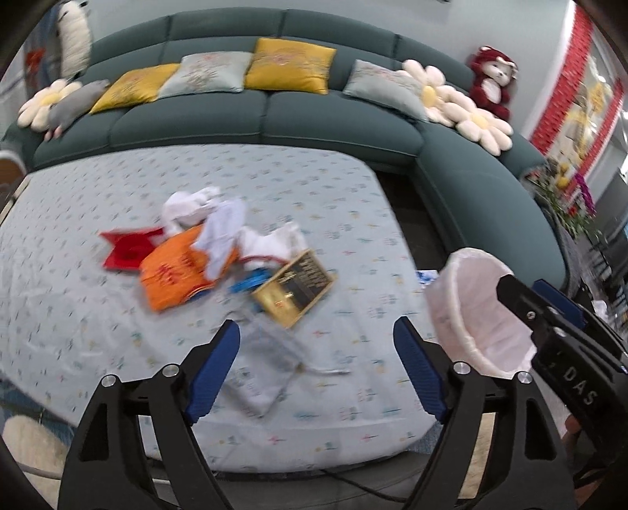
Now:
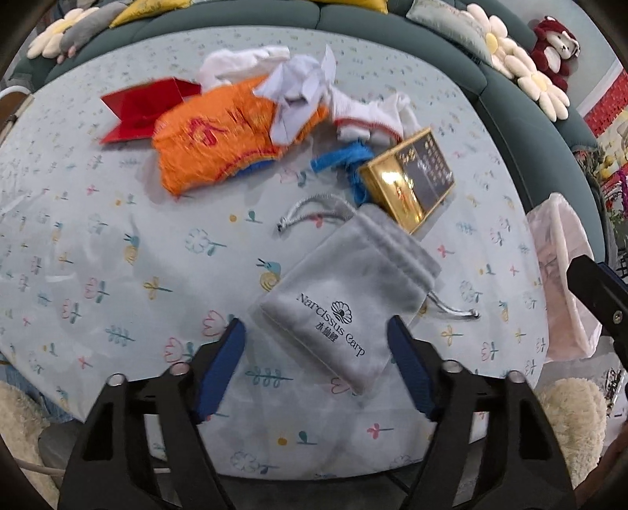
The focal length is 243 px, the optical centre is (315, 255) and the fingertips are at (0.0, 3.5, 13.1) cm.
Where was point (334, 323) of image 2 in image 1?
[240, 378]
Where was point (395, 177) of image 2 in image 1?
[275, 294]
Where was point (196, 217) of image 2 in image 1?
[171, 324]
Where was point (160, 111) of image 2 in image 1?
[141, 253]
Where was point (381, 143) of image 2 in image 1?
[273, 268]
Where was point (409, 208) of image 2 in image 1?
[287, 312]
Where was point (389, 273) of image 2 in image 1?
[274, 351]
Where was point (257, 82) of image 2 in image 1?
[196, 232]
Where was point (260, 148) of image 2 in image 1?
[200, 283]
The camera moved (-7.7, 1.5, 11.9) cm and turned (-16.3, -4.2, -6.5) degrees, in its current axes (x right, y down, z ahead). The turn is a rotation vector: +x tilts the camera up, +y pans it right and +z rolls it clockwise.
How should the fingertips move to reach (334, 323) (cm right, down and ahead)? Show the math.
Match in image 1: (240, 378)
Lens distortion: too large to triangulate
Depth by eye ≈ 12.3 cm
Right of the camera = (x - centre x) * depth / focal length = (334 - 315) * 12.3 / 243 = 1.0 cm
Down from the camera = (y - centre y) * depth / focal length = (323 - 255) * 12.3 / 243 = 3.4 cm
Offset = (right, down, depth) - fingertips = (1.0, 3.4, 12.3) - (0.0, 3.5, 13.1) = (1.0, -0.1, -0.8) cm
Between the fingers? yes
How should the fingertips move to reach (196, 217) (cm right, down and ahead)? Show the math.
Match in image 1: (171, 324)
Lens distortion: too large to triangulate
Depth by eye ≈ 13.9 cm
Right of the camera ≈ -7.5 cm
Down from the camera ≈ -2.4 cm
Offset = (right, down, depth) - fingertips = (-7.5, -2.4, 13.9) - (0.0, 3.5, 13.1) = (-7.5, -5.9, 0.8) cm
Between the fingers? no
